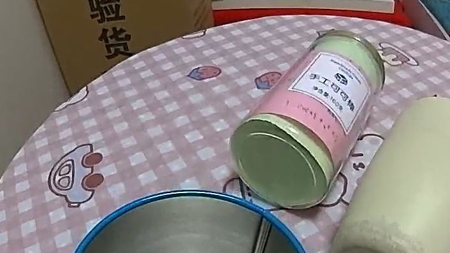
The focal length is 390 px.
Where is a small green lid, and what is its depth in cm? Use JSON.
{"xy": [275, 164], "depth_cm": 22.8}
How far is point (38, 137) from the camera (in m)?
0.35
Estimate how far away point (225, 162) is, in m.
0.29
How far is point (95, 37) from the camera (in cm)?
107.2
